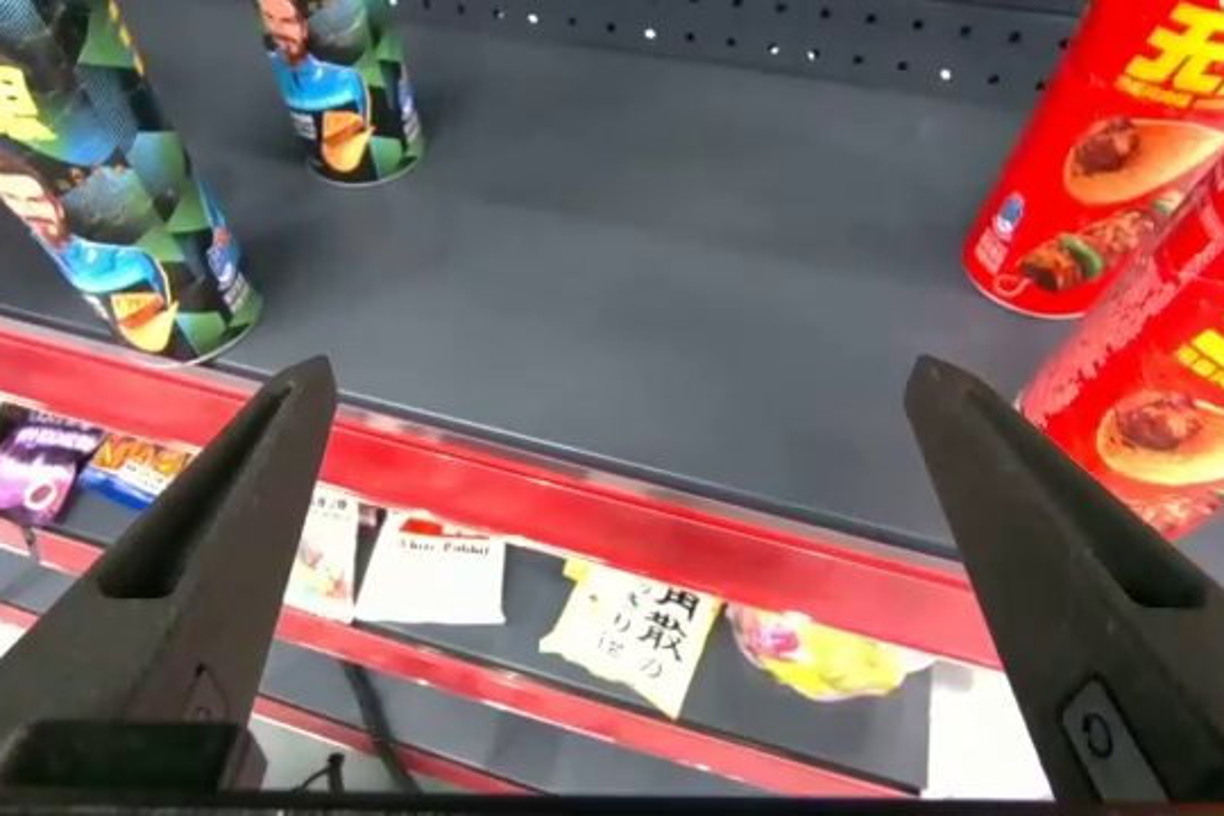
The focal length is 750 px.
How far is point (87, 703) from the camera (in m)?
0.065
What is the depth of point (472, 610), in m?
0.683
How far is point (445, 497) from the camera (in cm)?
32.1
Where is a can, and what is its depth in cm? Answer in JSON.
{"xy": [21, 69], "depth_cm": 21.6}
